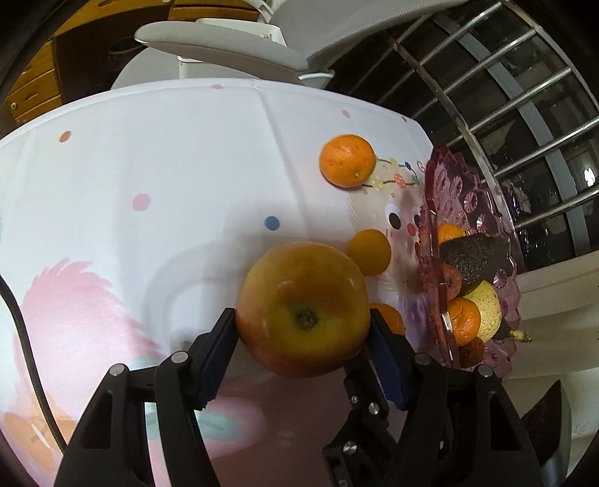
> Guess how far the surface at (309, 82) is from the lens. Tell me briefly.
The z-distance from the camera to the surface at (309, 82) is 33.7 centimetres.
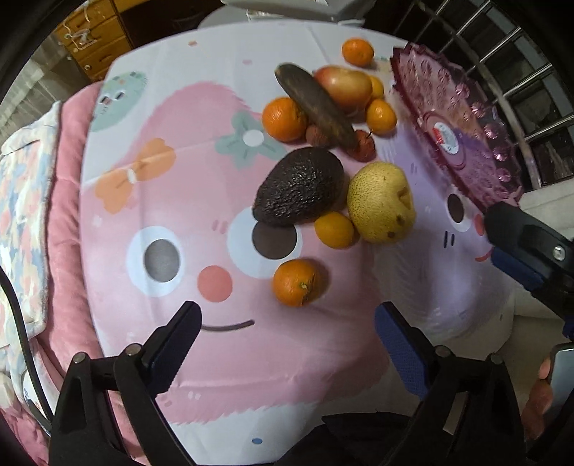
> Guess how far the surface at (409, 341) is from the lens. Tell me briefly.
The z-distance from the camera to the surface at (409, 341) is 7.0 centimetres.
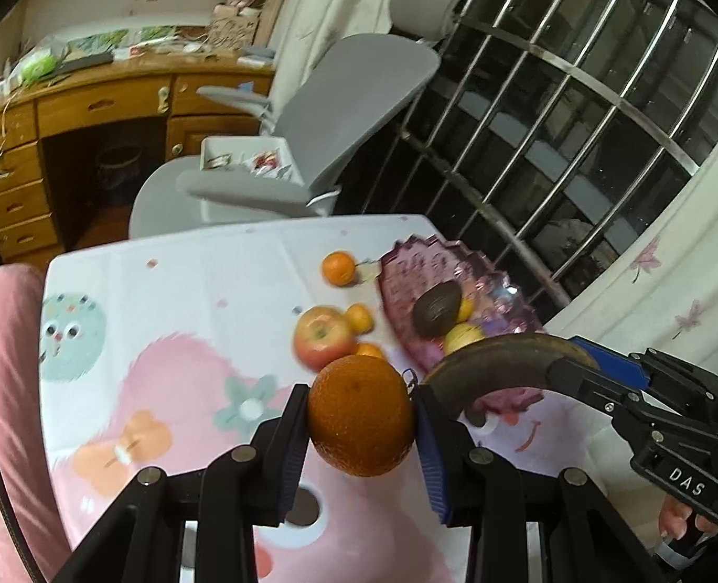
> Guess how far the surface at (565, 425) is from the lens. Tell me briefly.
The z-distance from the camera to the surface at (565, 425) is 41.6 centimetres.
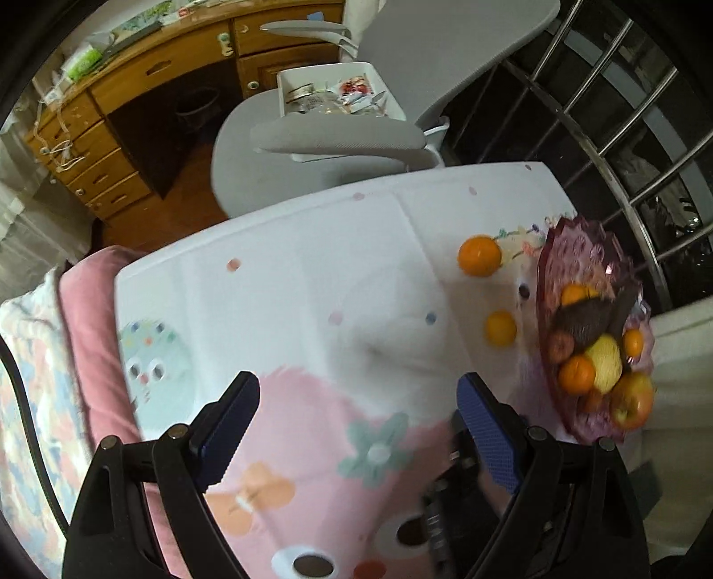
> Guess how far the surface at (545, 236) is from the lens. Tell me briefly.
The z-distance from the camera to the surface at (545, 236) is 30.5 centimetres.
